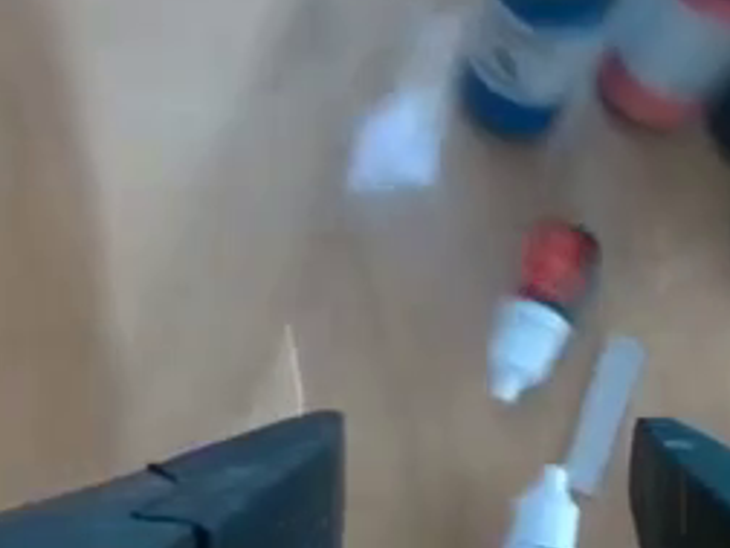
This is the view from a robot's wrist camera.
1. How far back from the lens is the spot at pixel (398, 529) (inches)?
9.3 in.
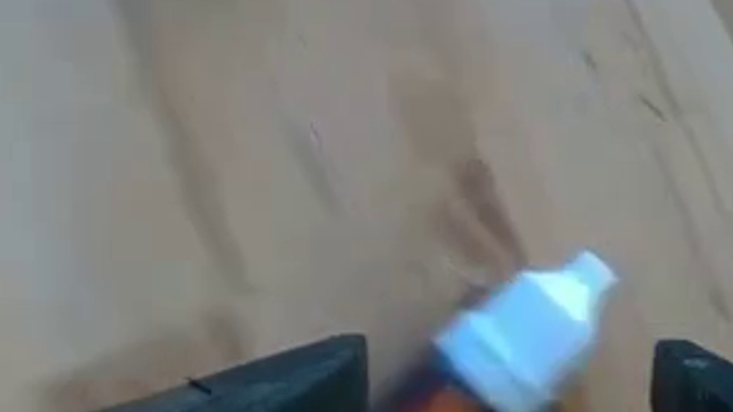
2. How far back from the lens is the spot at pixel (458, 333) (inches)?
4.4 in.
